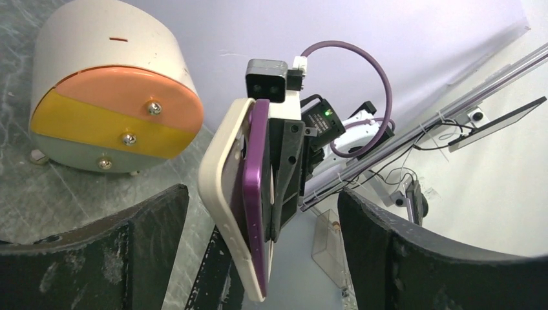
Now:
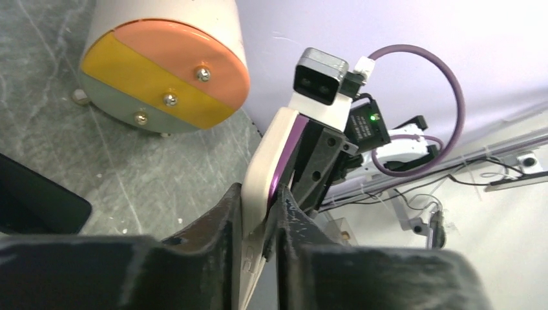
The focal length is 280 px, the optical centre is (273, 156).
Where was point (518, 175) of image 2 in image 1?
[469, 131]
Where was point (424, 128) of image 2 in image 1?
[373, 111]
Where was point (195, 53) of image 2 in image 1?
[142, 90]
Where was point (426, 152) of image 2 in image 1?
[380, 132]
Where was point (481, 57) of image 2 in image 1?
[412, 32]
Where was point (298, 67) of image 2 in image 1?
moved
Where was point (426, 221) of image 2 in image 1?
[404, 193]
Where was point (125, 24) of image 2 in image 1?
[65, 78]
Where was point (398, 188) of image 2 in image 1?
[372, 169]
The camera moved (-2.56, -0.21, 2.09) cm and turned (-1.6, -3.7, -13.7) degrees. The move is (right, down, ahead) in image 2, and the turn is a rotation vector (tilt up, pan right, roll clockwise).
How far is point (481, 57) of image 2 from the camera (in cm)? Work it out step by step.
Match in image 1: (412, 32)
Lens distortion: small
Corrected for the turn = (412, 32) rotated by (1.6, 3.7, 13.7) degrees = (465, 58)
Shift in x = 465 − 481 = -16 px
Pixels from centre = 465 − 273 = 192 px
Depth = (focal length × move right − pixels from centre × move ahead) ÷ shift = (280 × (-2.56) − 192 × 2.09) ÷ (-16) = (-716.8 − 401.28) ÷ (-16) = -1118.08 ÷ (-16) = 69.9 cm
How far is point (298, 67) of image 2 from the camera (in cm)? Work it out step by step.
Match in image 1: it moved, so can't triangulate
Depth by eye ≈ 24.0 cm
